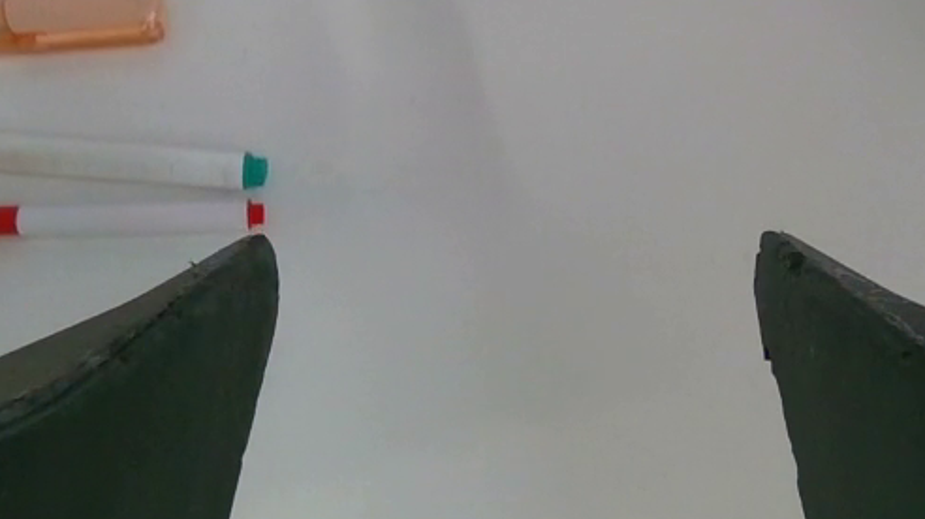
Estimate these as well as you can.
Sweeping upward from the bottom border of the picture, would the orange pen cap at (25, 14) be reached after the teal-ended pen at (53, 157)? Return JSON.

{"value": "yes"}

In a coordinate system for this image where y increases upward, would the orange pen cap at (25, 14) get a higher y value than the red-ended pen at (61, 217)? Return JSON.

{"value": "yes"}

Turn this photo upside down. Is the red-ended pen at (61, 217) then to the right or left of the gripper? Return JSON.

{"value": "right"}

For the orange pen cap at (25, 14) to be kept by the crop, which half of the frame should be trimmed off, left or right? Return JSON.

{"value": "right"}

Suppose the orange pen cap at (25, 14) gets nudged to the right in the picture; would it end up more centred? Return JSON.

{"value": "yes"}

